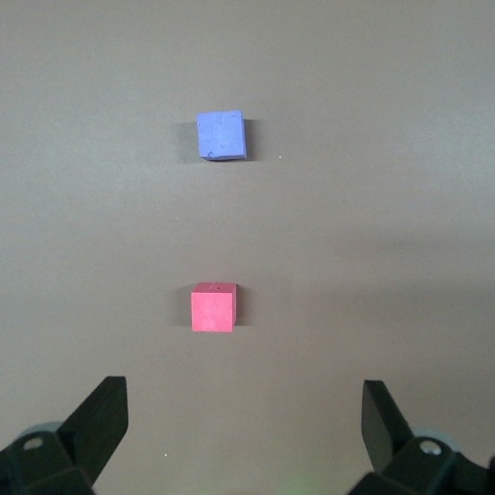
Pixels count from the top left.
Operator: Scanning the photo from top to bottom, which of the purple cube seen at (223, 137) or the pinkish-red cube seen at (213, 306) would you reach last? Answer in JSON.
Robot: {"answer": "the pinkish-red cube"}
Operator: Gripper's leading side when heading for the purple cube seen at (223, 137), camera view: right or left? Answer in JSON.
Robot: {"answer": "left"}
